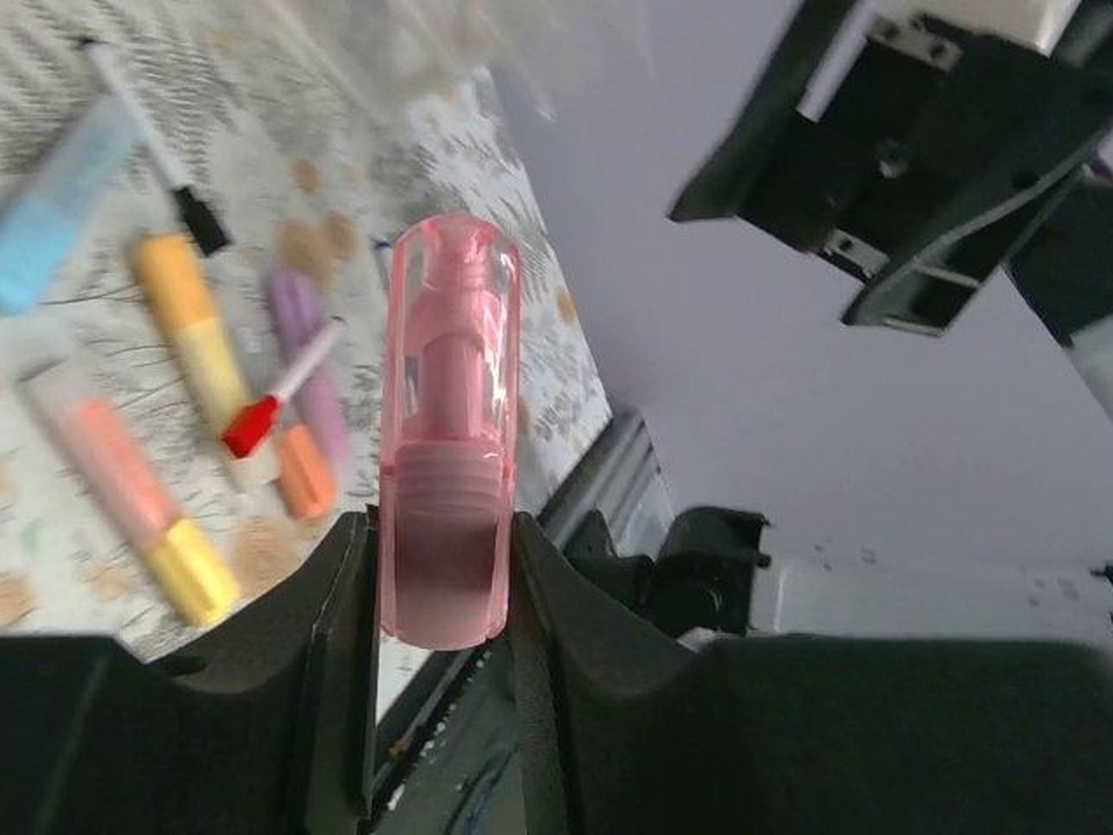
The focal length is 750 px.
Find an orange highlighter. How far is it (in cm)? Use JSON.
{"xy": [186, 566], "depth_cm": 29.4}
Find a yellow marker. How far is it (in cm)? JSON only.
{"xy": [166, 265], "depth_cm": 31.7}
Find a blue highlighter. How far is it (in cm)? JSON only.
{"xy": [28, 244], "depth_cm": 26.6}
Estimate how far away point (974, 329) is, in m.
0.688
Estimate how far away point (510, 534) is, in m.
0.140
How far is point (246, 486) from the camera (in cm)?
34.8
